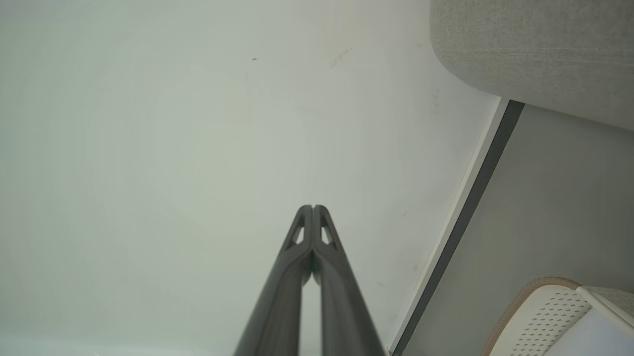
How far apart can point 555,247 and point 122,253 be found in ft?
3.398

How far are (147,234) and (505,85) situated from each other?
31.30 inches

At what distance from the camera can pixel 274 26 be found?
0.434 meters

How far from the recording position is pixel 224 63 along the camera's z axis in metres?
0.459

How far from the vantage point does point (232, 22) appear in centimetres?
42.7

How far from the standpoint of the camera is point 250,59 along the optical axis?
0.457 metres

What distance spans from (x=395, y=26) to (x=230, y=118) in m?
0.371

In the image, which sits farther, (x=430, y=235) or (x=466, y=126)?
(x=430, y=235)

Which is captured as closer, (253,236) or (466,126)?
(466,126)

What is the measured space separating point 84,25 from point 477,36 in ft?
2.070

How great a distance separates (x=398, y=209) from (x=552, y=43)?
499 millimetres

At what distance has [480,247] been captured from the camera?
62.9 cm

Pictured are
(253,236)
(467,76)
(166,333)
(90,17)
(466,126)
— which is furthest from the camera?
(166,333)

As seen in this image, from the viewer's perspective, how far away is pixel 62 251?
646 mm

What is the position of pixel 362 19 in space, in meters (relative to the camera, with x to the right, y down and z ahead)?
(0.086, -0.330, 0.434)

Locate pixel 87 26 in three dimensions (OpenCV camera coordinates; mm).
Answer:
(-416, -314, 410)

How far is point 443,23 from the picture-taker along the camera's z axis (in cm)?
28.6

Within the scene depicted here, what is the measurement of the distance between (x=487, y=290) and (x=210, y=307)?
823mm

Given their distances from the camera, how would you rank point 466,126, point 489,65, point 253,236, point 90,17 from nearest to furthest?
1. point 489,65
2. point 90,17
3. point 466,126
4. point 253,236

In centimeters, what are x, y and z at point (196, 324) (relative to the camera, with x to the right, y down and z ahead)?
(-41.7, 44.8, 83.2)

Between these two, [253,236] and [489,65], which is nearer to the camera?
[489,65]

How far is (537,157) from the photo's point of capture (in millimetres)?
490

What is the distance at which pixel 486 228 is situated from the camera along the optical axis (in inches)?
24.18
